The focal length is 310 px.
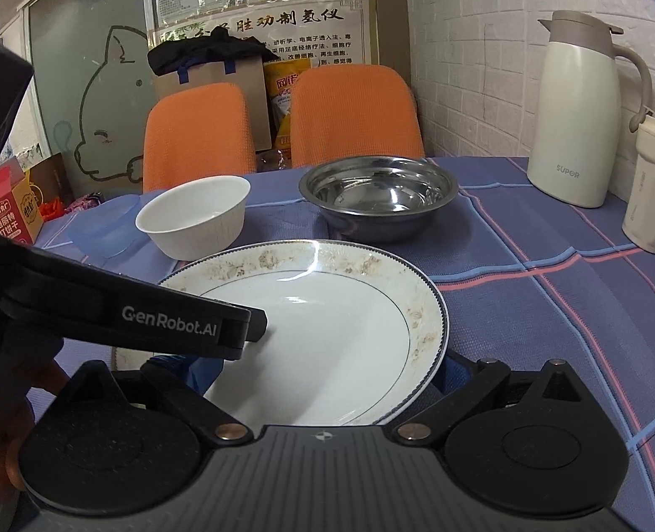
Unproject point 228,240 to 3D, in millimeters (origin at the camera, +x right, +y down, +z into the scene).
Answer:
(-89, -23, 272)

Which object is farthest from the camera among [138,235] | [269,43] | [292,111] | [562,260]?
[269,43]

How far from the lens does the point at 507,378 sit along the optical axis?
7.9 centimetres

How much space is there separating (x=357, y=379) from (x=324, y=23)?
1331mm

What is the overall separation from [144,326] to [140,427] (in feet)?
0.104

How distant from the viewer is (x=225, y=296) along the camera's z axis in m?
0.193

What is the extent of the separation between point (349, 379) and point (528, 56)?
2.251ft

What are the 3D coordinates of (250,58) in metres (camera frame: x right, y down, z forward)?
(-0.277, -0.747, 0.921)

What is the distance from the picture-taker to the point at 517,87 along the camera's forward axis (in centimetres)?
50.2

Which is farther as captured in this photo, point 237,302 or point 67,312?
point 237,302

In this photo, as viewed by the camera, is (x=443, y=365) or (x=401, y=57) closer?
(x=443, y=365)

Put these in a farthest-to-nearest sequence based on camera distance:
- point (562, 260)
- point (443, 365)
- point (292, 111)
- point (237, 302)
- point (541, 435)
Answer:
point (292, 111), point (562, 260), point (237, 302), point (443, 365), point (541, 435)

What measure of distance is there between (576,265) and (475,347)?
150 millimetres

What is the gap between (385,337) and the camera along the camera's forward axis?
15.3 cm

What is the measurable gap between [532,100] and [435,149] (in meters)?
0.592

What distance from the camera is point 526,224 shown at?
0.914ft

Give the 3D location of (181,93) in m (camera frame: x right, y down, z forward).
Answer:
(-0.427, -0.506, 0.743)

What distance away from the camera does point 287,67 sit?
1.047 metres

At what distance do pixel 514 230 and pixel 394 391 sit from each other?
238 millimetres

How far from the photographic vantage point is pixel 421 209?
0.227 meters

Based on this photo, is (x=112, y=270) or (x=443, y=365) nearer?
(x=443, y=365)

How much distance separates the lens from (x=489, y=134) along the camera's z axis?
26.44 inches

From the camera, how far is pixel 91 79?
0.993 metres
